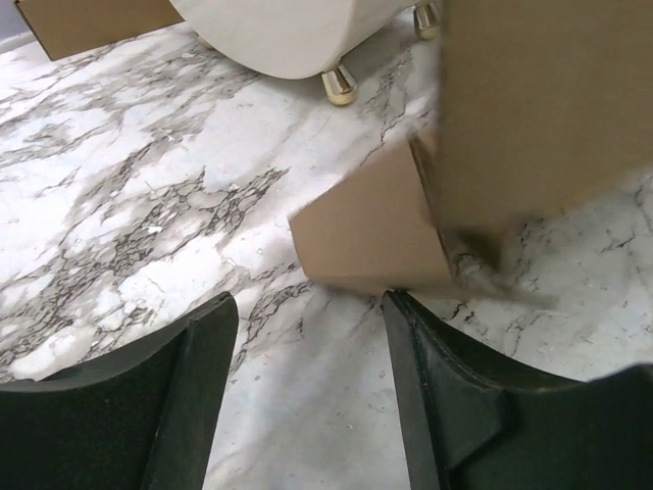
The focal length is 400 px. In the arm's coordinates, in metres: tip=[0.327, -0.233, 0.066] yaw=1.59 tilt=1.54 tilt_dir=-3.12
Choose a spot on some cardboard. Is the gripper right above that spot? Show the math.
Cardboard: pixel (68, 28)
Spot straight below the gripper: (320, 358)
Gap right in the picture ≈ -0.228 m
Gap up in the picture ≈ 0.302 m
Picture right, in the arm's axes = (cos(yaw), sin(yaw)) = (cos(1.59), sin(1.59)) = (-0.019, 1.000)
Picture up, in the arm's axes = (-sin(yaw), cos(yaw)) = (-1.000, -0.019)
Move = gap right × picture right + gap up × picture up = -0.228 × (-0.019, 1.000) + 0.302 × (-1.000, -0.019) = (-0.298, -0.234) m
Target = tip + move = (0.327, -0.233) + (-0.298, -0.234) = (0.029, -0.467) m
Length of the move = √((-0.298)² + (-0.234)²) = 0.379 m
Lined up (within 0.02 m)? 0.379 ≥ 0.02, so no
